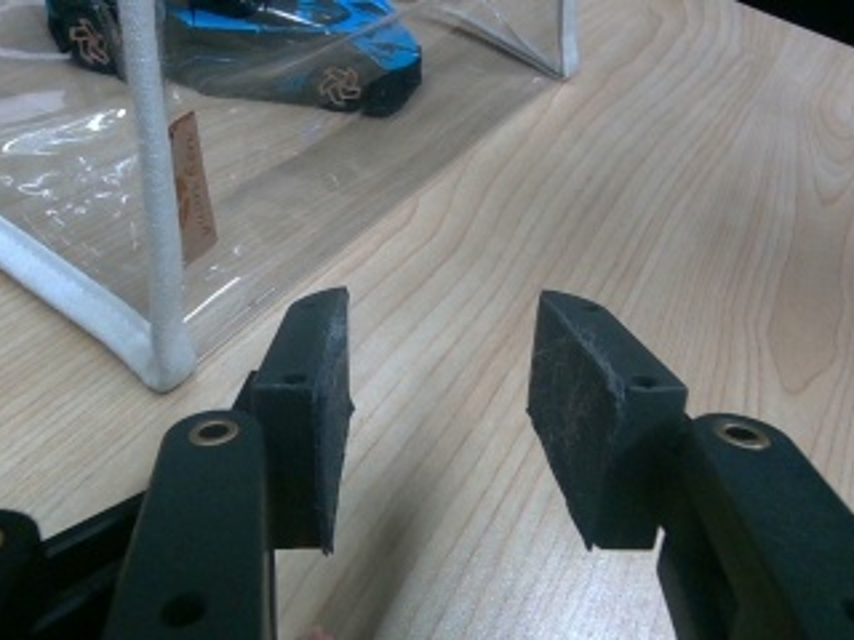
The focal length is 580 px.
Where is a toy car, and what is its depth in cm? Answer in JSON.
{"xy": [324, 54], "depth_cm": 24.2}
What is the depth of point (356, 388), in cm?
14.8
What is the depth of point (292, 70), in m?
0.237
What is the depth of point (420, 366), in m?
0.156
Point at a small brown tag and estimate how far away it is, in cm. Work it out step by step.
Location: (196, 206)
Edge pixels: (184, 116), (200, 254)
Size in the image = sqrt((200 - 184)^2 + (254 - 116)^2) = 139 px
Real size ≈ 3.9 cm
Depth = focal length * real size / size in the image = 580 * 3.9 / 139 = 16.3 cm
